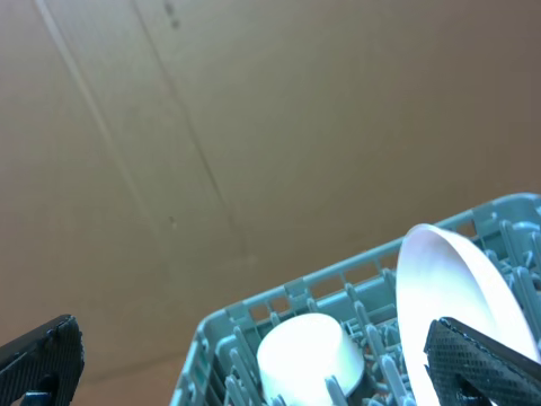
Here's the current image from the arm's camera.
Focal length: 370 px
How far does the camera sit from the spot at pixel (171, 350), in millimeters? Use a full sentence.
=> The z-distance from the camera to the spot at pixel (171, 350) is 689 millimeters.
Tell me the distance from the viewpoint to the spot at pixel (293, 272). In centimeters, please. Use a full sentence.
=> The z-distance from the camera to the spot at pixel (293, 272) is 63.4 centimeters.
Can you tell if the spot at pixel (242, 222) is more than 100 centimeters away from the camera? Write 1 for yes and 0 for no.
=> 0
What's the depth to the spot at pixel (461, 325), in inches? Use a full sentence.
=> The range from the camera to the spot at pixel (461, 325) is 3.4 inches.
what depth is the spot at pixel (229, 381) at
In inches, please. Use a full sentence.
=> The estimated depth of the spot at pixel (229, 381) from the camera is 15.8 inches.
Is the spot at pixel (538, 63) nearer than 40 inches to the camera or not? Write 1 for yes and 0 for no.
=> 1
